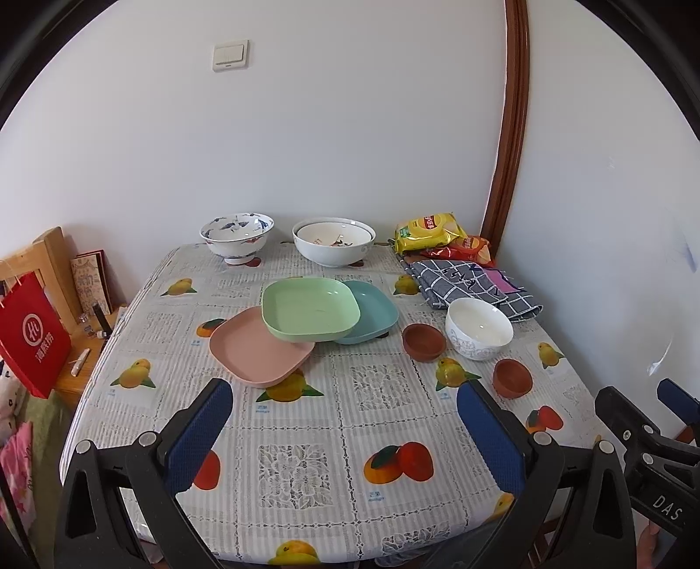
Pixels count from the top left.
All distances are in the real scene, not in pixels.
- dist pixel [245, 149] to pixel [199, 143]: 13 centimeters
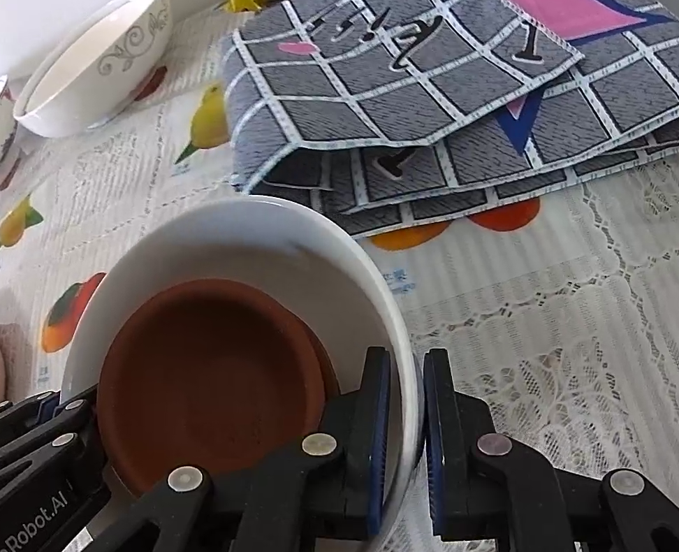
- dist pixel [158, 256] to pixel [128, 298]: 2 centimeters
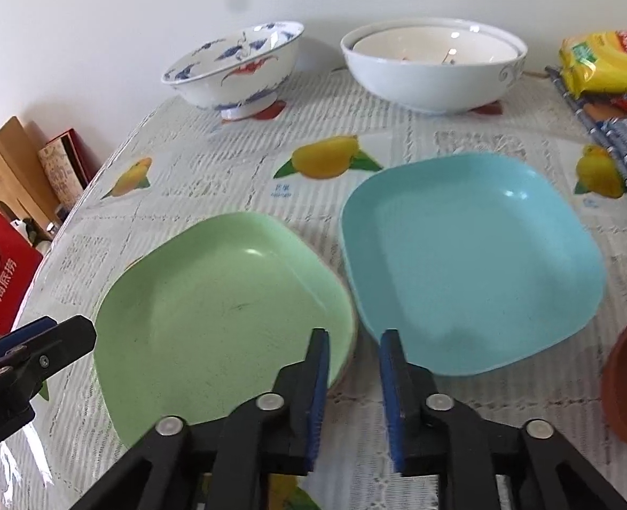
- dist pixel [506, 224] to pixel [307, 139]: 19 centimeters
